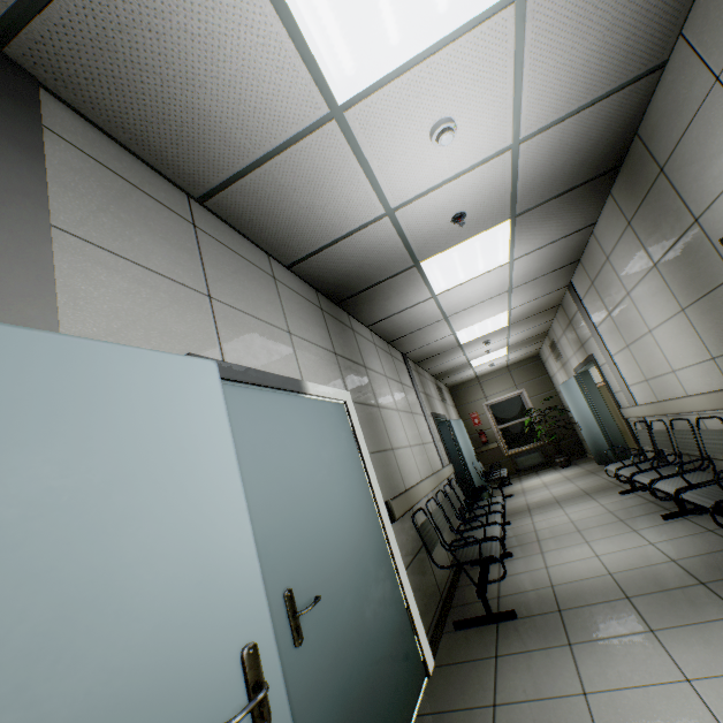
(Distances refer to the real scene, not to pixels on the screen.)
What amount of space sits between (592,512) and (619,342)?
2.41 metres

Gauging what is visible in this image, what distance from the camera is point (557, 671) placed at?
7.30 feet

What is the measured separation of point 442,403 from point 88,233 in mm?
8723

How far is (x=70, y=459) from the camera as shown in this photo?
92 centimetres

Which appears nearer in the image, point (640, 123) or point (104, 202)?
point (104, 202)

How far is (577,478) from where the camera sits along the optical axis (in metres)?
7.95

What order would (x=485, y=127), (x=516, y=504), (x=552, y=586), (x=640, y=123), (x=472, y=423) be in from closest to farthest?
1. (x=485, y=127)
2. (x=640, y=123)
3. (x=552, y=586)
4. (x=516, y=504)
5. (x=472, y=423)

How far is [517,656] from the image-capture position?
98.4 inches

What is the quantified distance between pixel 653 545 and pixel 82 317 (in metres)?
4.78

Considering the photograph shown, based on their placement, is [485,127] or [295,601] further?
[485,127]

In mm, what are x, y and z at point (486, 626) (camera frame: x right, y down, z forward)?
(1035, 2198, 3030)

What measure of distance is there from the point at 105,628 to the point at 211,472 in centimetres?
48

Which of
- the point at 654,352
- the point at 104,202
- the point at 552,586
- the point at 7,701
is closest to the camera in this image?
the point at 7,701

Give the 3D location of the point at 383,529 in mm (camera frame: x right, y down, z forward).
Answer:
(179, 1331, 2916)

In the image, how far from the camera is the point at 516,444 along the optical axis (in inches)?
451

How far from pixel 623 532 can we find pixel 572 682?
8.51 feet

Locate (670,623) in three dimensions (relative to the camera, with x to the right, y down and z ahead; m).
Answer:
(1.97, 1.67, 2.32)

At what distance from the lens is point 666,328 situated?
12.3 ft

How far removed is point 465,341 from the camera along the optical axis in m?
7.37

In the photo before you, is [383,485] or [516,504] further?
[516,504]

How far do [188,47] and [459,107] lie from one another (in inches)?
58.9

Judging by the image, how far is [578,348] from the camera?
7.06 meters

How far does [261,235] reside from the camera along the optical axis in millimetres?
2728
